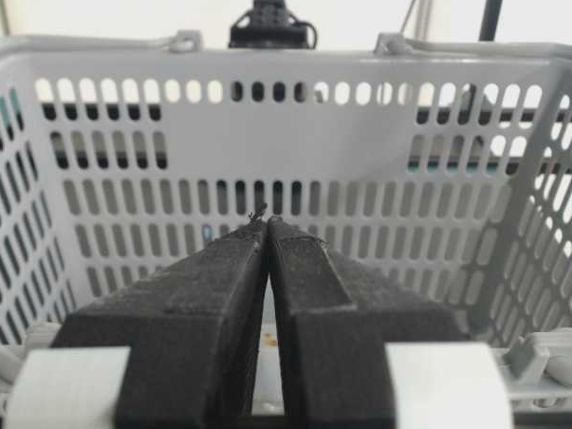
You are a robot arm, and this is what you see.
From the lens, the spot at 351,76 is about 44.9 centimetres away.
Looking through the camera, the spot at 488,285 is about 54.0 centimetres away.
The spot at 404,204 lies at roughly 52.3 centimetres from the camera.
